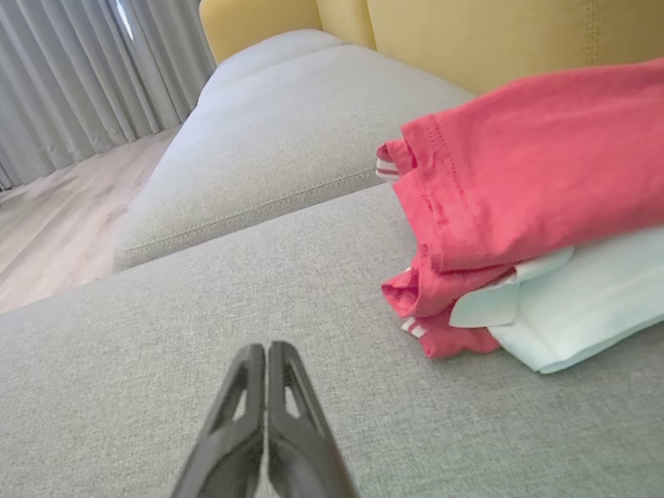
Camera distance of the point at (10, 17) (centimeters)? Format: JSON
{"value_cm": 316.2}

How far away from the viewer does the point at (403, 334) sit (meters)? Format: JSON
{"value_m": 0.231}

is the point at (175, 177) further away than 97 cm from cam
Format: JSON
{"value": false}

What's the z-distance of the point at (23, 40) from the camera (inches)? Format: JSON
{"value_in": 127.0}

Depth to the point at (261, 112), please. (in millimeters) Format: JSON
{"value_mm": 877}

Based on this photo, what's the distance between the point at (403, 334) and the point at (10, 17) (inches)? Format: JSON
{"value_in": 158.0}

